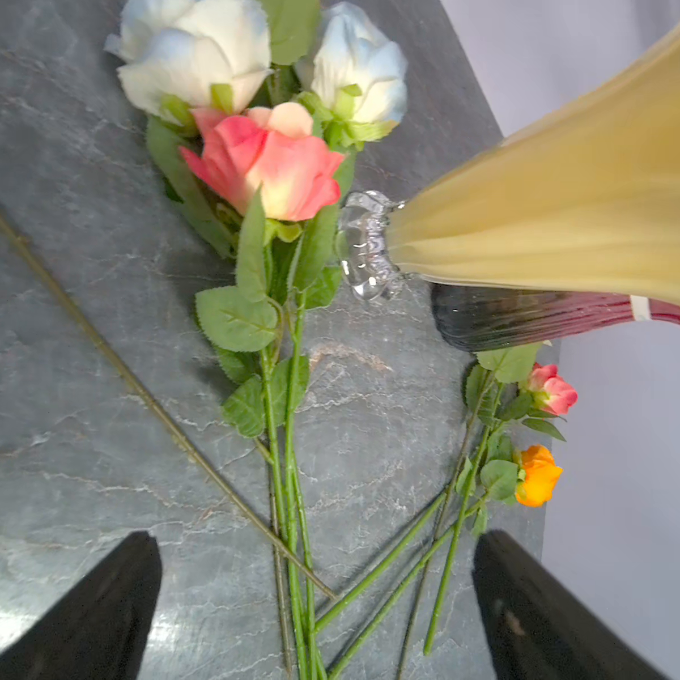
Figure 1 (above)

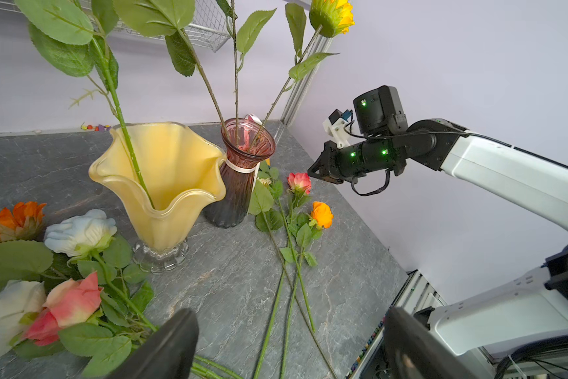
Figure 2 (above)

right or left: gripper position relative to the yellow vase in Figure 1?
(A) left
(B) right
A
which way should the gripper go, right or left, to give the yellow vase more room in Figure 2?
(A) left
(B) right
B
